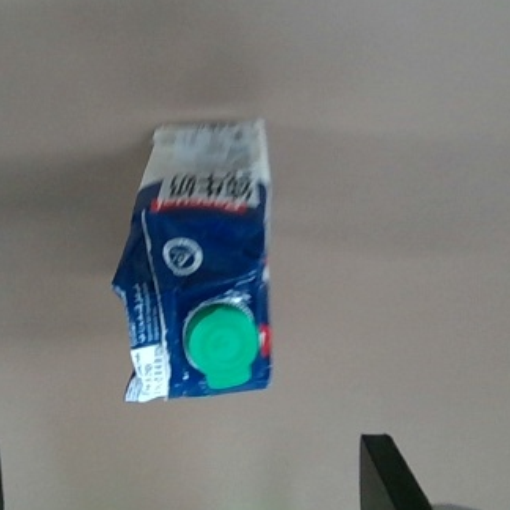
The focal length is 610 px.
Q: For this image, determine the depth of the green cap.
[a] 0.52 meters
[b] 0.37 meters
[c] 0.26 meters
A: [c]
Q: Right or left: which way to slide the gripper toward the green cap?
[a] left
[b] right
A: [b]
